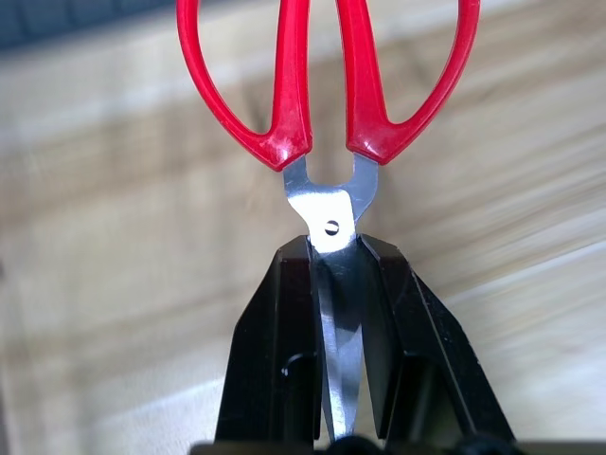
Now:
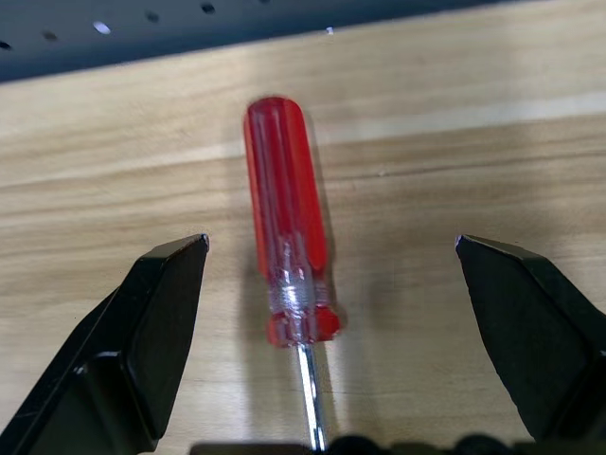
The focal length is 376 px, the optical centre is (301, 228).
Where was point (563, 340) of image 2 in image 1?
on the gripper
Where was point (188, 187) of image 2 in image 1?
out of view
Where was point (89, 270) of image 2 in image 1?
out of view
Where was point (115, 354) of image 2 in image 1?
on the gripper
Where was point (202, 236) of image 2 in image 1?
on the gripper
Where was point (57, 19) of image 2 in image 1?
out of view
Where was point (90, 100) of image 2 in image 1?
out of view
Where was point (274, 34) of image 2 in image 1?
out of view
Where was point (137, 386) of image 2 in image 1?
on the gripper
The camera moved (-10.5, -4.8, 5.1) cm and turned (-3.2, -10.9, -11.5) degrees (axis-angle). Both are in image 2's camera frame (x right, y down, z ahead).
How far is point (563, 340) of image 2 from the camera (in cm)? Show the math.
Same point in image 1: it moves with the camera, so can't triangulate
Depth by eye: about 6.5 cm
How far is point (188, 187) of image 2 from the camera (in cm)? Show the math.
Same point in image 1: out of view, so can't triangulate
Depth by eye: about 14.9 cm
